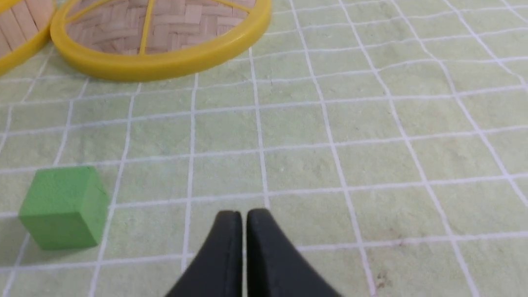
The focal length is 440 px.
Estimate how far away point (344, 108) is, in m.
0.33
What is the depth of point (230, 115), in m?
0.34
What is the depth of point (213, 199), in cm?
28.1
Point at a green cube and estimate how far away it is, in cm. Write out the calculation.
Location: (63, 212)
Edge pixels: (19, 211), (108, 205)
Size in the image = √((108 − 19)² + (211 − 205)²) = 89 px
Actual size ≈ 5.1 cm
Distance from the camera = focal length × actual size ÷ size in the image = 440 × 5.1 ÷ 89 = 25.2 cm
